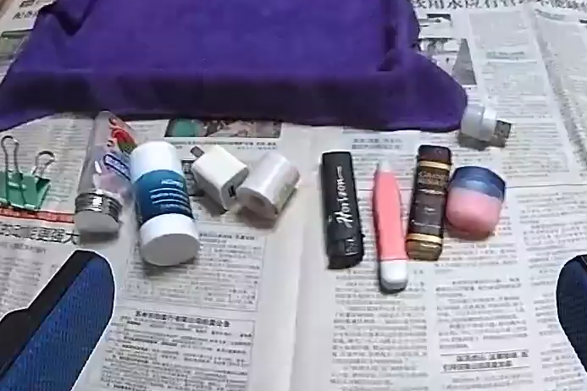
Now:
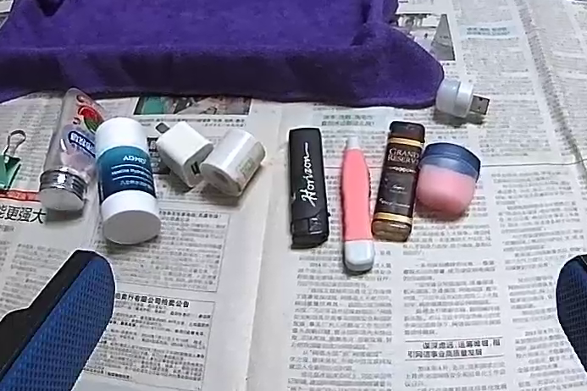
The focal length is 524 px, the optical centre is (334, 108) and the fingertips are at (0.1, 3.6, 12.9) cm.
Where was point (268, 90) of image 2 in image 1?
[297, 114]
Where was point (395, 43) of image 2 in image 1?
[421, 69]
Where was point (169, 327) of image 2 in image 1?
[211, 346]
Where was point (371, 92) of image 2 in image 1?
[398, 116]
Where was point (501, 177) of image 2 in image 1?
[524, 198]
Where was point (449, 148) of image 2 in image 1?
[475, 171]
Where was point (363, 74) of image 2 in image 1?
[391, 98]
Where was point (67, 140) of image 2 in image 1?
[101, 163]
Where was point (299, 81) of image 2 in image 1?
[327, 105]
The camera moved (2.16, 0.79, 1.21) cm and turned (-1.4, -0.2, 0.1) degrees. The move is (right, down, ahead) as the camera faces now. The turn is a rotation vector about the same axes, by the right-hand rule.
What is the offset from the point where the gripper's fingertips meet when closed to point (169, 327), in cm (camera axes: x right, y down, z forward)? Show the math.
In image 1: (211, 346)
Lens distortion: too large to triangulate
Depth by eye ~ 25.5 cm
Right of the camera ~ -8.9 cm
Down from the camera ~ 11.9 cm
From the fingertips = (right, down, depth) - fingertips = (-8.9, 11.9, 25.5) - (0.1, 3.6, 12.9) = (-9.0, 8.3, 12.6) cm
Would the fingertips close on that exact spot? no
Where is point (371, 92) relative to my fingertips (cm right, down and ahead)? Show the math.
In image 1: (398, 116)
Lens distortion: small
Without the rotation = (398, 116) rotated by (1.4, 0.2, -0.1) degrees = (400, 103)
Disparity in x = 400 - 371 = 29 px
Pixels from centre = 400 - 334 = 66 px
Depth = (focal length * move right - pixels from centre * move ahead) / disparity = (524 * 2.16 - 66 * 1.21) / 29 = (1131.84 - 79.86) / 29 = 1051.98 / 29 = 36.3 cm
Right of the camera = (x - centre x) * depth / focal length = (371 - 334) * 36.3 / 524 = 2.6 cm
Down from the camera = (y - centre y) * depth / focal length = (92 - 108) * 36.3 / 524 = -1.1 cm
From the fingertips = (right, down, depth) - fingertips = (2.6, -1.1, 36.3) - (0.1, 3.6, 12.9) = (2.5, -4.7, 23.4) cm
Would the fingertips close on that exact spot? no
